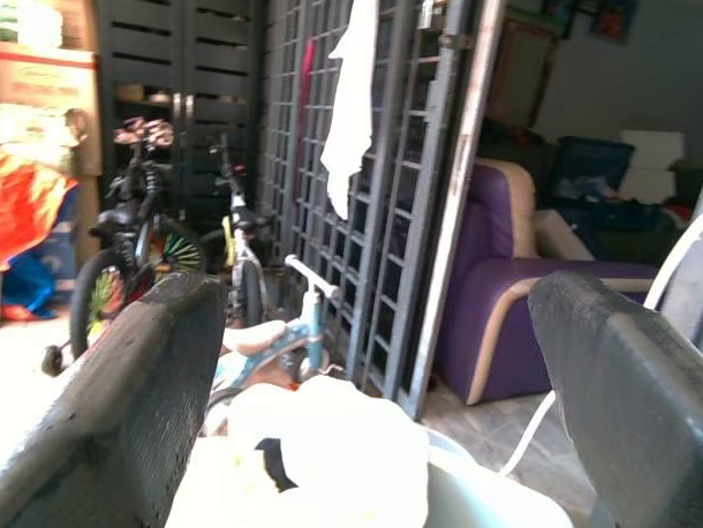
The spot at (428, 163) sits 46.6 in from the camera.
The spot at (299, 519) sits 13.5 in from the camera.
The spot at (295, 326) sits 58.4 in from the camera.
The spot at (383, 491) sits 14.5 in from the camera.
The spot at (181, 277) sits 3.6 in from the camera.
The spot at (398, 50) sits 47.0 in from the camera.
